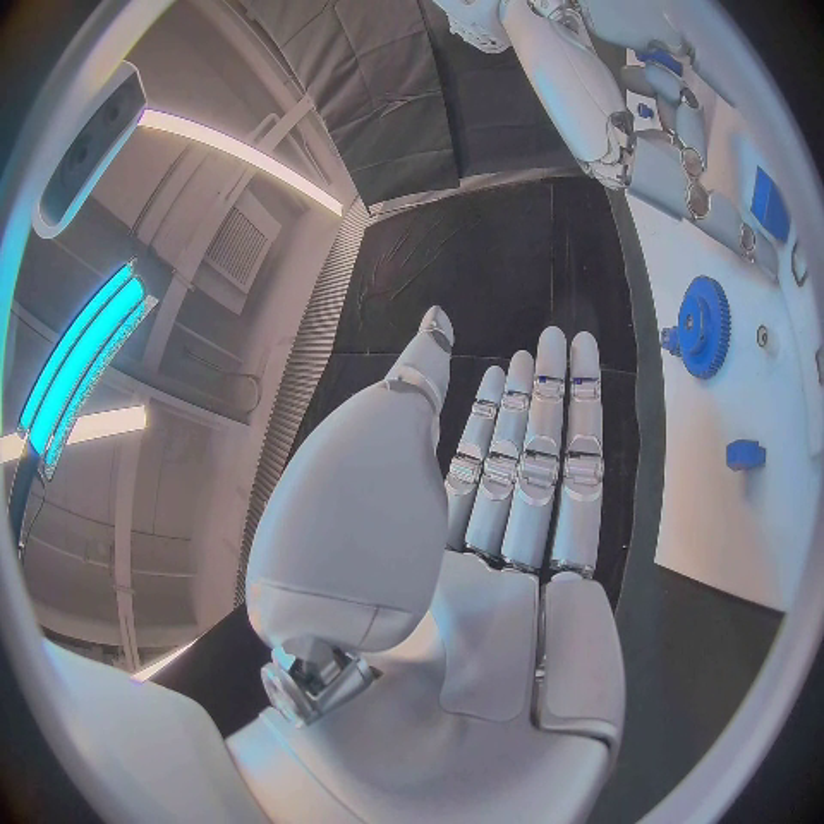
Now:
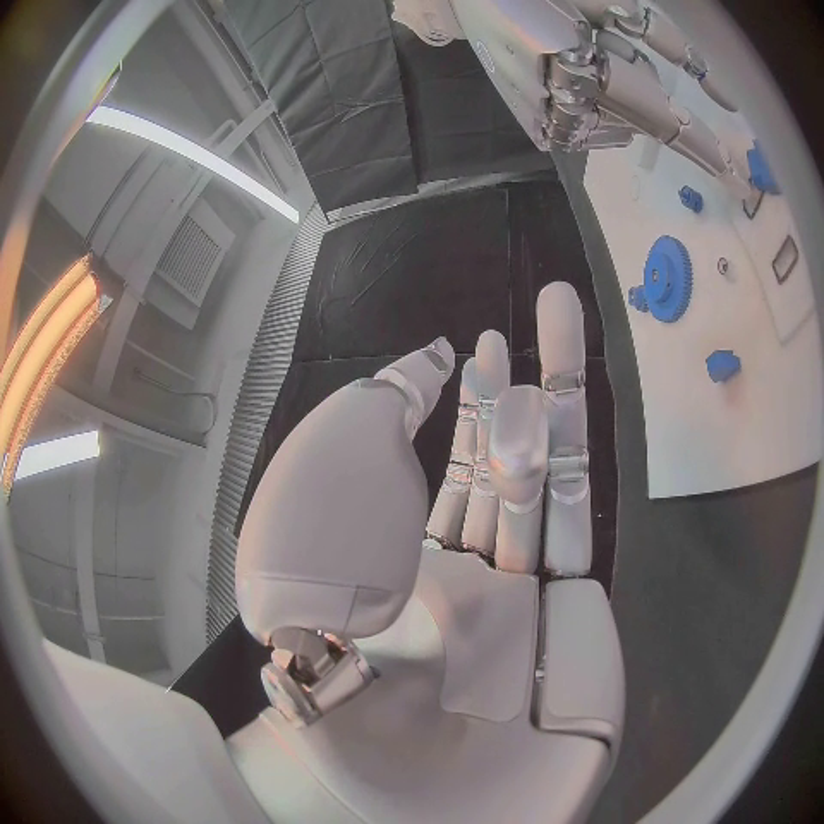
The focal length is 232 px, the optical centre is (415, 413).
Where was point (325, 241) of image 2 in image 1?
[367, 234]
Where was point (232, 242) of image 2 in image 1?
[278, 233]
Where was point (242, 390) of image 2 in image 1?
[286, 374]
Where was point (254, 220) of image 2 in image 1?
[300, 211]
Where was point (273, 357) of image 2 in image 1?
[316, 346]
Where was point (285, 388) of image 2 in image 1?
[325, 377]
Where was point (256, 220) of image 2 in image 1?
[302, 211]
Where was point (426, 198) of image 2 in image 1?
[468, 192]
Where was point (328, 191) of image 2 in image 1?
[369, 185]
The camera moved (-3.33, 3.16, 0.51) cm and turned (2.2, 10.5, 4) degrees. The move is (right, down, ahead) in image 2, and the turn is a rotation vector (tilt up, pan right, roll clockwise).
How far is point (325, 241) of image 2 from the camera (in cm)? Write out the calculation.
Match in image 1: (367, 234)
Lens distortion: too large to triangulate
Estimated depth ≈ 121.4 cm
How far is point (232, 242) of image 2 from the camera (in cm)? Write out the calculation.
Match in image 1: (278, 233)
Lens distortion: too large to triangulate
Estimated depth ≈ 155.8 cm
